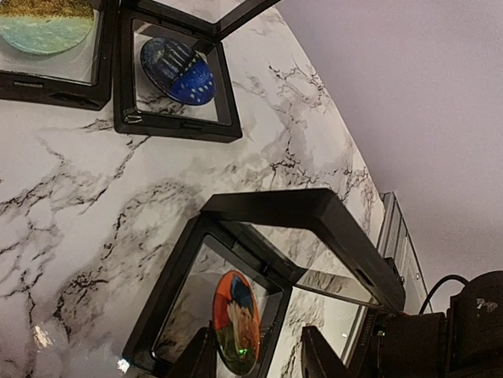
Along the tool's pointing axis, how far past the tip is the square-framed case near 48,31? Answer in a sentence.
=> In the gripper's forward direction, the gap from the tips to the square-framed case near 48,31 measures 35 millimeters.
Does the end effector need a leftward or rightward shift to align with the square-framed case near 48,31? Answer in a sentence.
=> To reach the square-framed case near 48,31, the hand has to go left.
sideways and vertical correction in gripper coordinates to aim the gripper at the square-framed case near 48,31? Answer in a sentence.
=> Aligning the claw with the square-framed case near 48,31 in the gripper frame takes 82 millimeters left and 110 millimeters up.
